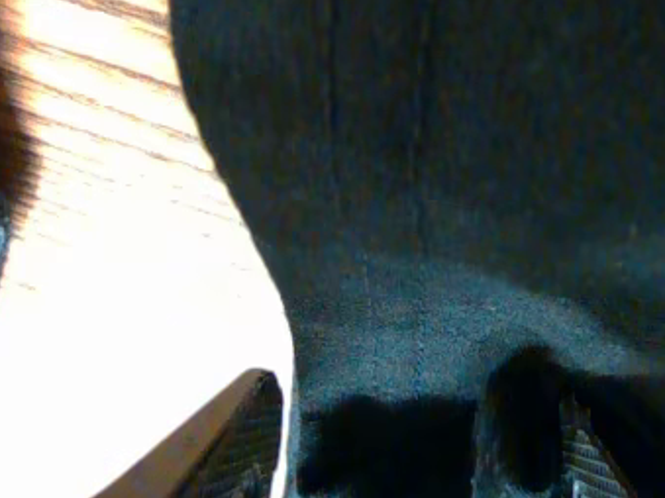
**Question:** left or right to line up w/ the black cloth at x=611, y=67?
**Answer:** Right

